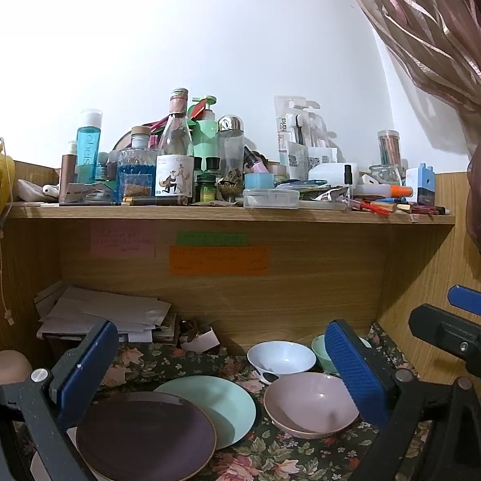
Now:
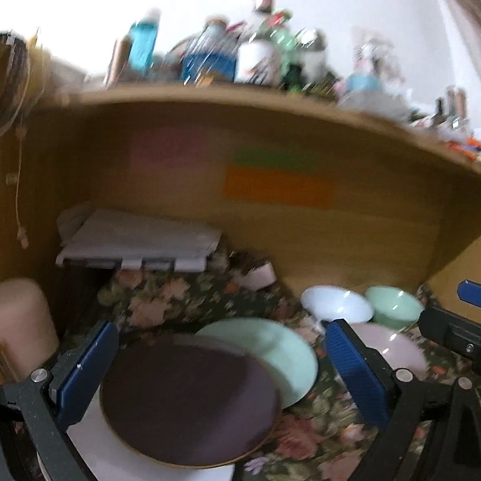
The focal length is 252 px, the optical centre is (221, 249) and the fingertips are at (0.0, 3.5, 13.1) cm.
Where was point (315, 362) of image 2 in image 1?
[255, 410]
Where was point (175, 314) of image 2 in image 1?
[134, 376]
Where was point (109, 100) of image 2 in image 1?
[62, 214]
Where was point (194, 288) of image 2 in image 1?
[146, 356]
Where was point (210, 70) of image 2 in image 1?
[135, 183]
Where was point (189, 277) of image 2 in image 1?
[141, 347]
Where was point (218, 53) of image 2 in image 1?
[141, 164]
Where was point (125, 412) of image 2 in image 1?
[95, 448]
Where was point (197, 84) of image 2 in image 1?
[123, 202]
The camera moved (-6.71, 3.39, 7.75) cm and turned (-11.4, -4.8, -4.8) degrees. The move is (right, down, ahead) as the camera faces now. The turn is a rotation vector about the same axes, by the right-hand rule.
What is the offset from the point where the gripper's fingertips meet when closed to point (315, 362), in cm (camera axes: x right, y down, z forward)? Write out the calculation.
In image 1: (255, 410)
Lens distortion: too large to triangulate
Depth ~ 31.6 cm
Right of the camera ~ 13.4 cm
Down from the camera ~ 16.1 cm
From the fingertips = (right, down, depth) - fingertips = (13.4, 16.1, 31.6) - (0.0, 3.5, 13.1) = (13.4, 12.6, 18.5) cm
Would the fingertips close on that exact spot? no
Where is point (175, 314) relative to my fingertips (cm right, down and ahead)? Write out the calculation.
In image 1: (134, 376)
Lens distortion: too large to triangulate
Depth ~ 35.4 cm
Right of the camera ~ -6.7 cm
Down from the camera ~ 9.4 cm
From the fingertips = (right, down, depth) - fingertips = (-6.7, 9.4, 35.4) - (0.0, 3.5, 13.1) = (-6.7, 5.9, 22.3) cm
Would the fingertips close on that exact spot? no
